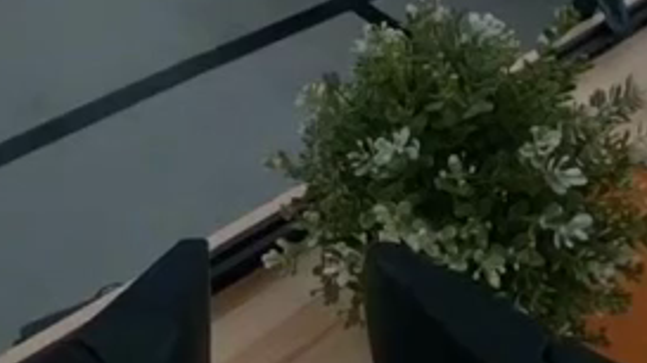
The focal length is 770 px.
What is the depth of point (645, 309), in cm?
49.2
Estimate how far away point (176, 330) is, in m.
0.077
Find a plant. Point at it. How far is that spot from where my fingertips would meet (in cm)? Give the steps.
Where the fingertips would meet: at (291, 286), depth ~ 11.0 cm
Plant: at (460, 164), depth ~ 34.3 cm
Ahead = object depth - fingertip depth = 34.3 - 11.0 = 23.3 cm
Right of the fingertips ~ 9.7 cm
Down from the fingertips ~ -1.3 cm
Distance = sqrt(ahead**2 + right**2 + down**2) = sqrt(23.3**2 + 9.7**2 + (-1.3)**2) = 25.3 cm
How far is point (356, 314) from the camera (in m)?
0.370
